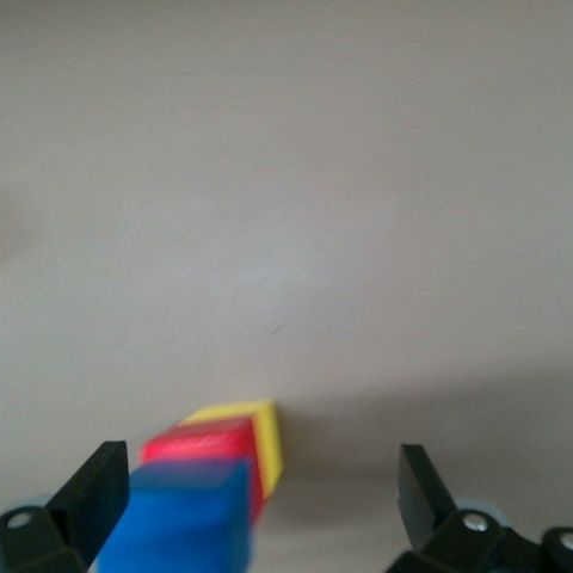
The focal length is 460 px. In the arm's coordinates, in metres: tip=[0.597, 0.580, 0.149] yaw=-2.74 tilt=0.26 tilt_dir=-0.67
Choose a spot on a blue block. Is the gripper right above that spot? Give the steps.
Blue block: at (186, 517)
Where the gripper would land: (309, 401)
Error right in the image ≈ -0.032 m
Error up in the image ≈ -0.023 m
Image right, in the arm's axes = (cos(yaw), sin(yaw)) = (cos(-2.74), sin(-2.74)) = (-0.920, -0.391)
Image up, in the arm's axes = (-sin(yaw), cos(yaw)) = (0.391, -0.920)
Move = error right × image right + error up × image up = -0.032 × (-0.920, -0.391) + (-0.023) × (0.391, -0.920) = (0.020, 0.034) m
New position = tip + move = (0.597, 0.580) + (0.020, 0.034) = (0.617, 0.614) m
Length of the move = √(0.020² + 0.034²) = 0.039 m
Lined up (within 0.02 m)? 0.039 ≥ 0.02, so no
